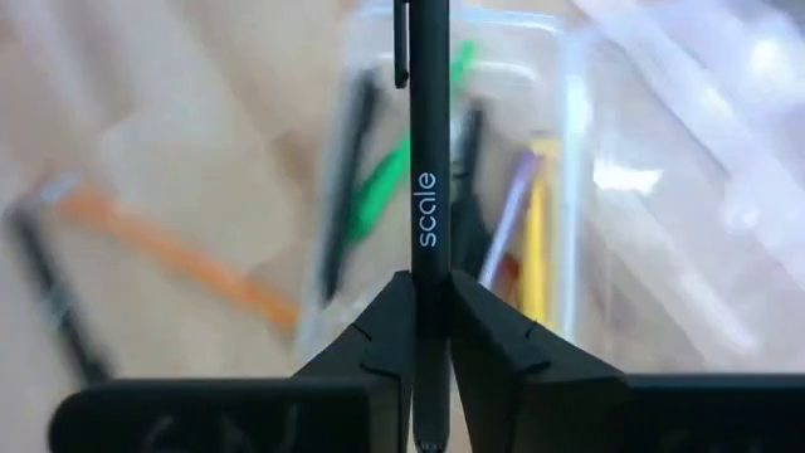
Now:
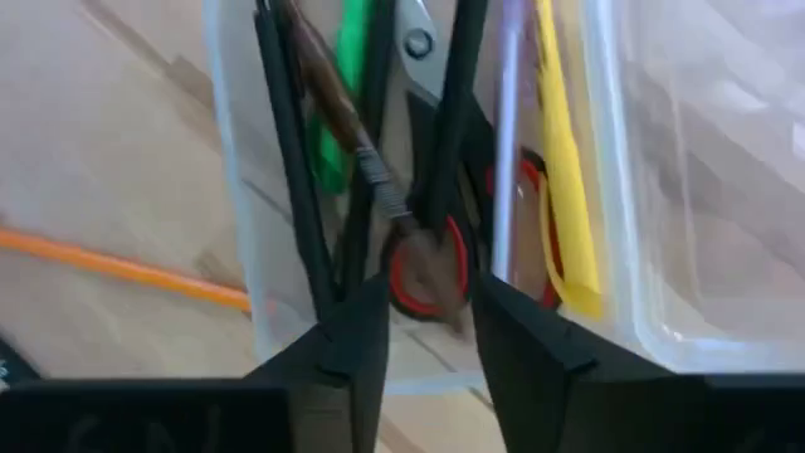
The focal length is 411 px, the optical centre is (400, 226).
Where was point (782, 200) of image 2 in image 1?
[670, 337]
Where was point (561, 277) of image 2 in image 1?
hidden
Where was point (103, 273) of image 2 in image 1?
[174, 263]
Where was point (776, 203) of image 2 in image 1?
[666, 338]
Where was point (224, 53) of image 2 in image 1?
[323, 140]
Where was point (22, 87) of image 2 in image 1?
[172, 119]
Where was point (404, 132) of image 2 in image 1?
hidden
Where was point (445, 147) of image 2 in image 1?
[458, 240]
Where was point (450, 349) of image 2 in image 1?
hidden
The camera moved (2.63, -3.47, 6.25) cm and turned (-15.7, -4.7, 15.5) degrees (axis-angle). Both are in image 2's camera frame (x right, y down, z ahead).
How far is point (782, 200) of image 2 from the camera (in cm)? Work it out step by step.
Match in image 1: (670, 337)
Lens distortion: small
Corrected for the turn = (670, 337) rotated by (15.7, 4.7, -15.5) degrees = (723, 142)
Disparity in x = 723 - 782 = -59 px
Pixels from centre = 723 - 400 = 323 px
Depth = (focal length * move right - pixels from centre * move ahead) / disparity = (411 * 2.63 - 323 * 6.25) / (-59) = (1080.93 - 2018.75) / (-59) = -937.82 / (-59) = 15.9 cm
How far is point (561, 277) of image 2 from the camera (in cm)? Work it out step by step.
Match in image 1: hidden, so can't triangulate
Estimated depth ≈ 15.1 cm
